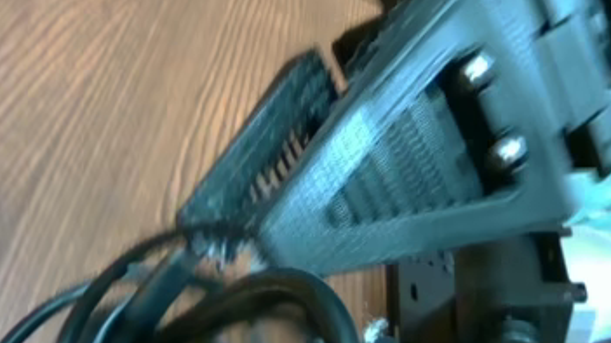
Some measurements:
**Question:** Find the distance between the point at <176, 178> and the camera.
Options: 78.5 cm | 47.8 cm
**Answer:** 47.8 cm

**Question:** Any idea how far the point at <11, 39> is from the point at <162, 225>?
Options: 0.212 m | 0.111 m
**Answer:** 0.212 m

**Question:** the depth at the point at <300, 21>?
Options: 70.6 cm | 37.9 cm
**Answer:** 70.6 cm

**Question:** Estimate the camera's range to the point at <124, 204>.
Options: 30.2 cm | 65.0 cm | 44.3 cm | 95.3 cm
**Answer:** 44.3 cm

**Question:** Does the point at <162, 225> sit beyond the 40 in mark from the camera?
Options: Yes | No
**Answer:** No

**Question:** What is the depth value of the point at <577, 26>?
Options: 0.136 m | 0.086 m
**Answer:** 0.136 m

